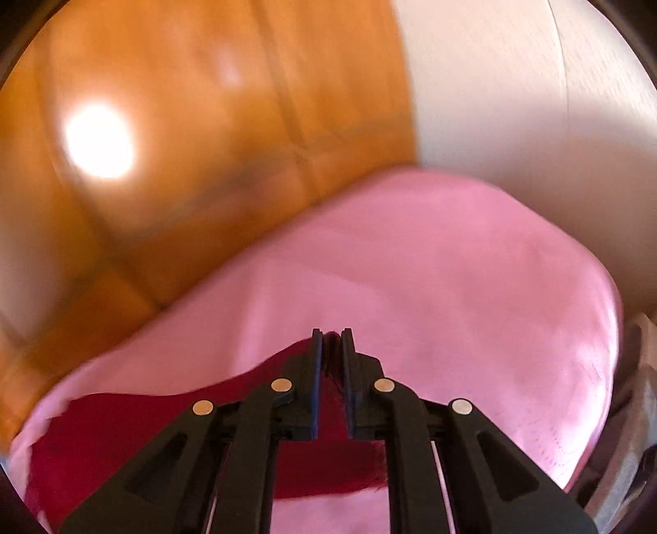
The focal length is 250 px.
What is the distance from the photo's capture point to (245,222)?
49.7 cm

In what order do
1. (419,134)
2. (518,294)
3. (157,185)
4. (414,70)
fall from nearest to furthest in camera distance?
(518,294) → (157,185) → (414,70) → (419,134)

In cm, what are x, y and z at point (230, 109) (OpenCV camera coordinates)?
(-17.5, -29.5, 35.9)

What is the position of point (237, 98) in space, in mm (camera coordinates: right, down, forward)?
(-163, -316, 355)

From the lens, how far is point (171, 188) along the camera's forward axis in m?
0.372

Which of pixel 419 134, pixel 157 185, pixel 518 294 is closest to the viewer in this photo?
pixel 518 294

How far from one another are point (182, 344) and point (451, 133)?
2.515ft

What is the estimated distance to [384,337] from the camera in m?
0.294

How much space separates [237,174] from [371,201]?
0.875 ft

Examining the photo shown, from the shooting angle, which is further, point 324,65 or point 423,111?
point 423,111

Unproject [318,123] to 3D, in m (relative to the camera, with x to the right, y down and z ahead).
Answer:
(-0.019, -0.322, 0.473)

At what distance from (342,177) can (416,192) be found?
0.191m

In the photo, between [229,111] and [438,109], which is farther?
[438,109]

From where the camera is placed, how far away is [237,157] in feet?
1.377

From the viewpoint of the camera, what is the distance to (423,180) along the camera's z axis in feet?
1.630

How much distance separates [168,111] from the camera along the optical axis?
29.6 centimetres

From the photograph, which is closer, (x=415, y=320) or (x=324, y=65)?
(x=415, y=320)

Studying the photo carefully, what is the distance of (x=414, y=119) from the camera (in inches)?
23.79

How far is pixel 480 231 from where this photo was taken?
37.3cm

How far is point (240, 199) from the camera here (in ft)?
1.532

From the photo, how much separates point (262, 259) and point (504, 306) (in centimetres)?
39.0

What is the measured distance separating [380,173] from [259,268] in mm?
373

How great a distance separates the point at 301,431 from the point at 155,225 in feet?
1.527
